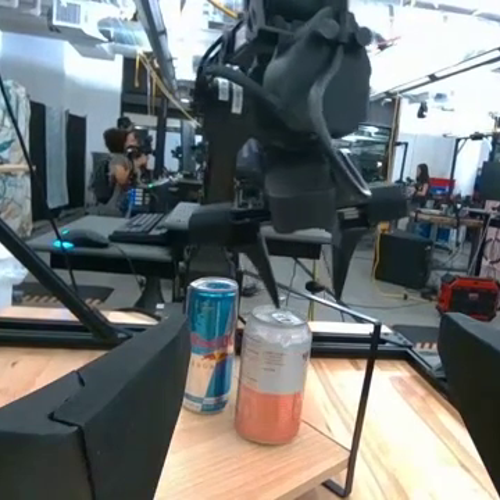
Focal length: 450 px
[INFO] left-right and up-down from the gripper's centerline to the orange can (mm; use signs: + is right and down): -12, 162
